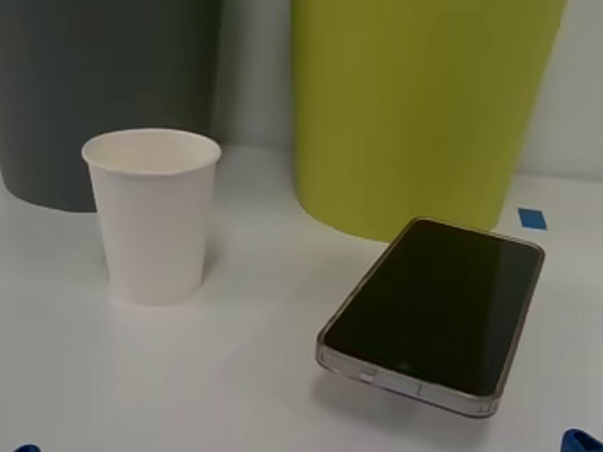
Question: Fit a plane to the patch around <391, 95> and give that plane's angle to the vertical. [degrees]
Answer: Around 7 degrees.

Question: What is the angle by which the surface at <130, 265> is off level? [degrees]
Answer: Around 82 degrees.

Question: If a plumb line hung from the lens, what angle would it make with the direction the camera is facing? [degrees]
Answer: Around 65 degrees.

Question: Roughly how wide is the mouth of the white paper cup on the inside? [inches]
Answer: Around 2.6 in.

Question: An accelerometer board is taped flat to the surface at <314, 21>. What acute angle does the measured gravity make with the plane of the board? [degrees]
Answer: Around 6 degrees.

